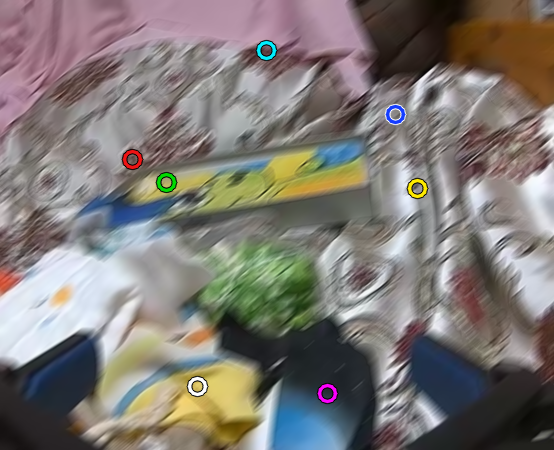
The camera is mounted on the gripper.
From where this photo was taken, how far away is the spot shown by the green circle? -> Roughly 72.6 centimetres.
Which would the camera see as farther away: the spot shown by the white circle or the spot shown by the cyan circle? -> The spot shown by the cyan circle is the more distant one.
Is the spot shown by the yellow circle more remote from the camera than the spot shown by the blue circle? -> No
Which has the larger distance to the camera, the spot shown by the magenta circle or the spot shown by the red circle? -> The spot shown by the red circle is the farther one.
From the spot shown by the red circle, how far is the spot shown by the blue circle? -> It comes to 41.5 centimetres.
